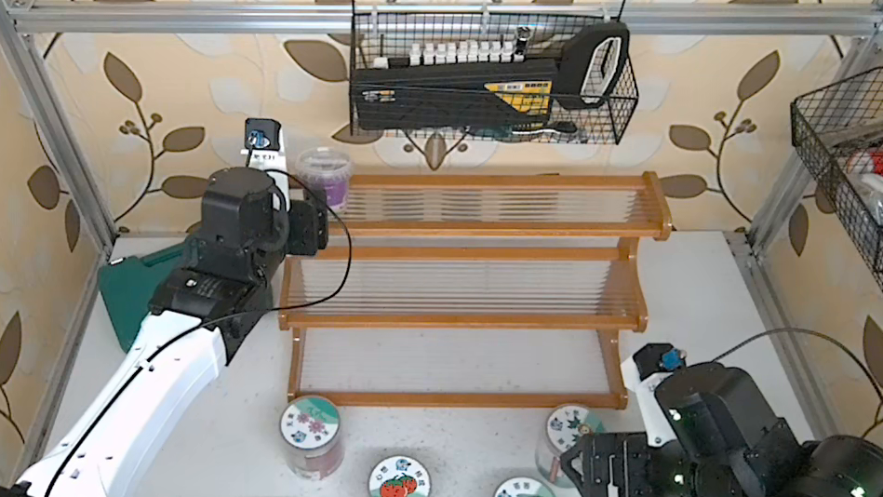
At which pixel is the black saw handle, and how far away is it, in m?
(583, 41), 0.841 m
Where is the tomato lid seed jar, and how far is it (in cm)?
(398, 487), 84.1 cm
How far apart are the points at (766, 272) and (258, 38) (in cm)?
96.3
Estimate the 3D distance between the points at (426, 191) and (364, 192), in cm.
11.1
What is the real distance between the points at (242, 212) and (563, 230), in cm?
41.5
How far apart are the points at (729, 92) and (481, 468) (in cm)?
68.0
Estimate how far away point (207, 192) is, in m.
0.58
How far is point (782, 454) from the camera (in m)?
0.50
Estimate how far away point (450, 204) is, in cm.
121.2
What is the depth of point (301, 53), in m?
0.99
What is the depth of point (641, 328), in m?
0.91
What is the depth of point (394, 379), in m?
1.04
